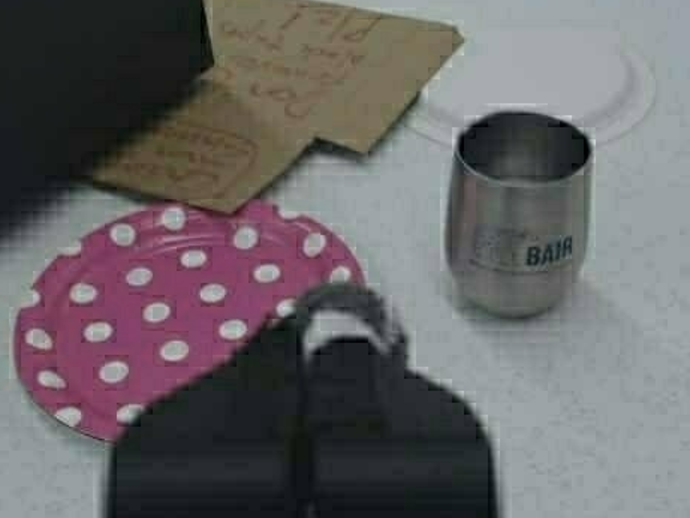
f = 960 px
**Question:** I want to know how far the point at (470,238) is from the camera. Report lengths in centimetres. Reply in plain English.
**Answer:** From the lens, the point at (470,238) is about 53.6 cm away.

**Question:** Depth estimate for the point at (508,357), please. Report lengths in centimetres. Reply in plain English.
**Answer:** The distance between the lens and the point at (508,357) is 54.9 cm.

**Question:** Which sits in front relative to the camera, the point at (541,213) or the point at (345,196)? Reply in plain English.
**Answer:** Of the point at (541,213) and the point at (345,196), the lower depth value goes to the point at (541,213).

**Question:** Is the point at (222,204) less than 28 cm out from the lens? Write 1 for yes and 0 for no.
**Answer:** 0

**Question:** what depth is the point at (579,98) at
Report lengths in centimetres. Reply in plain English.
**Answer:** Relative to the camera, the point at (579,98) sits at a depth of 73.3 cm.

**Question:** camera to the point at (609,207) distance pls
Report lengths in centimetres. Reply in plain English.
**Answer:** Looking through the camera, the point at (609,207) is about 64.4 cm away.

